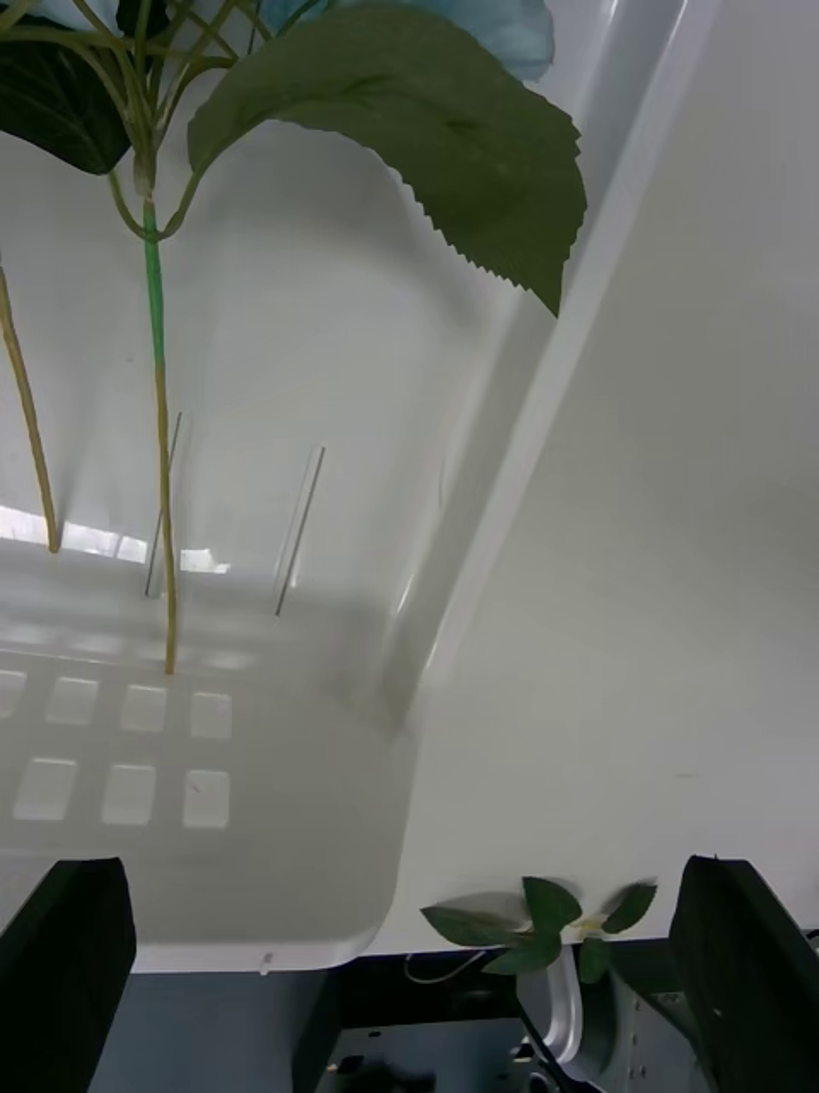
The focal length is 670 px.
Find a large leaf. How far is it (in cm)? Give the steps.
Pixel: (50, 96)
Opposite edges: (39, 145), (81, 58)
Size in the image = √((81 − 39)² + (145 − 58)²) = 97 px
True size ≈ 2.3 cm
Depth = focal length × true size ÷ size in the image = 670 × 2.3 ÷ 97 = 15.9 cm
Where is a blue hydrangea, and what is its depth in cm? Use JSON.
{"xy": [524, 40], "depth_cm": 15.3}
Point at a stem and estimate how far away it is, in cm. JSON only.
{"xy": [152, 248], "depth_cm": 17.8}
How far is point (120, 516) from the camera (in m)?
0.242
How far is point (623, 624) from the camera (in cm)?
33.1
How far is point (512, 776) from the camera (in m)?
0.363
